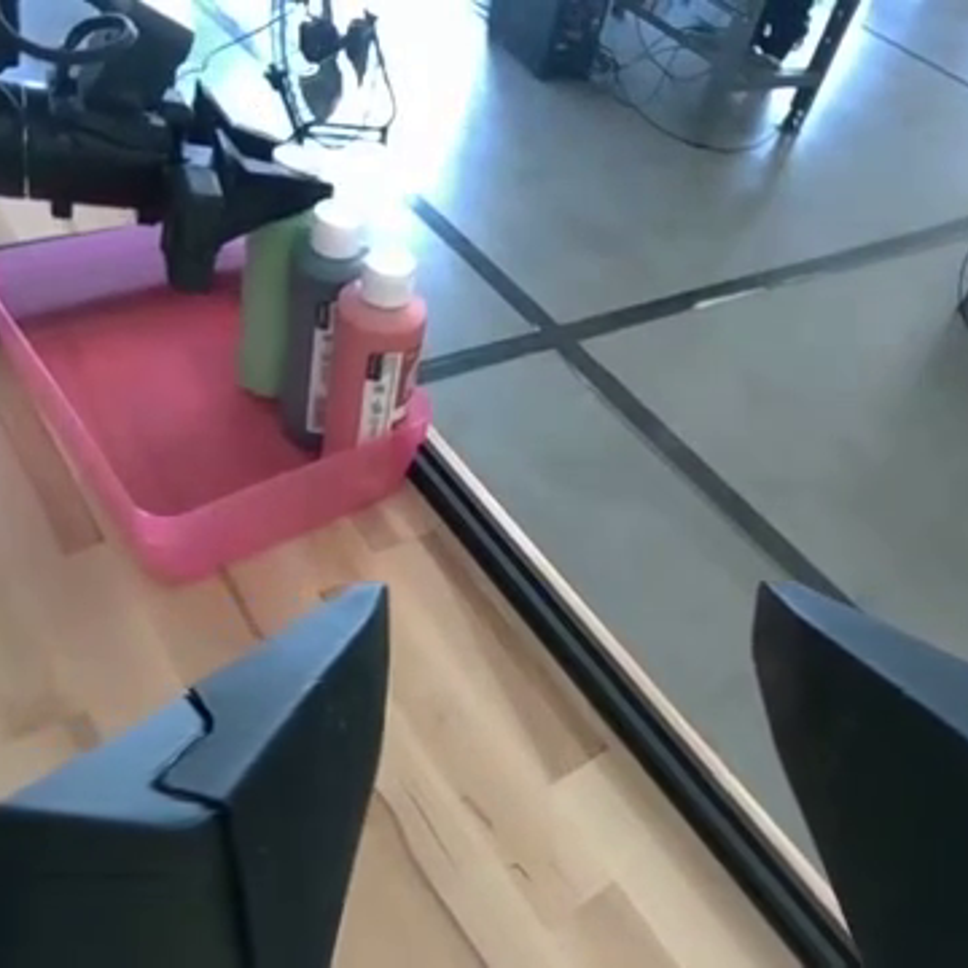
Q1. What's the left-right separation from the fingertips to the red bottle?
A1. Left: 3.1 inches.

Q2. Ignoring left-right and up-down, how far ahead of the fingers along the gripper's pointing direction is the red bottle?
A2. 14.6 inches.

